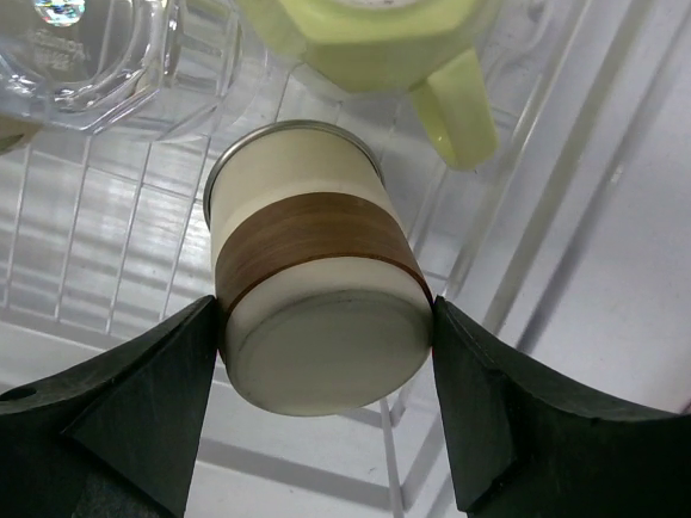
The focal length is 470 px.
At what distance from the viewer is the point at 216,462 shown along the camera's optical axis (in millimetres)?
196

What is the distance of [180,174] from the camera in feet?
0.858

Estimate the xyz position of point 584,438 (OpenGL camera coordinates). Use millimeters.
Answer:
(27, -20, -53)

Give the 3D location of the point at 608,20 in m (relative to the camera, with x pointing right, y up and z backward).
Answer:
(0.136, 0.123, -0.240)

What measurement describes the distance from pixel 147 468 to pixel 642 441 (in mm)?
86

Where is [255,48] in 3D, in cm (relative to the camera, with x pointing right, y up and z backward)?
(-4.7, 11.0, -24.2)

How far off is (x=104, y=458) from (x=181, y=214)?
0.209 m

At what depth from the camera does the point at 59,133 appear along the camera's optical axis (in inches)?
10.00

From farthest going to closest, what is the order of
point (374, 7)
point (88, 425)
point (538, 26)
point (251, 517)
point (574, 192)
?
point (251, 517) → point (574, 192) → point (538, 26) → point (374, 7) → point (88, 425)

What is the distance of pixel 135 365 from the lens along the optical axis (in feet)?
0.298

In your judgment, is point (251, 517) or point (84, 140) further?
point (251, 517)

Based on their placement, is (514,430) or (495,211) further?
(495,211)

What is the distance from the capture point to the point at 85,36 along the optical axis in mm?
120

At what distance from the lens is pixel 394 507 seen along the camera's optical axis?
197 millimetres

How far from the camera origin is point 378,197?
15.8 centimetres

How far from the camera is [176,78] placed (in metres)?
0.136

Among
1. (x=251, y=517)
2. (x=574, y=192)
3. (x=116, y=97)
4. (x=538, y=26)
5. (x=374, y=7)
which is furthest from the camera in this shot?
(x=251, y=517)

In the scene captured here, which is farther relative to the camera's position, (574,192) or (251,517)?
(251,517)

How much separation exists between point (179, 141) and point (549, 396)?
23.3cm

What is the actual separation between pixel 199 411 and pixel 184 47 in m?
0.103

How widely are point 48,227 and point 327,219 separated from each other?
0.215m

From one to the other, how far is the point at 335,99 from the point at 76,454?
21.7 cm

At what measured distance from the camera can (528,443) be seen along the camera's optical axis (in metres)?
0.069
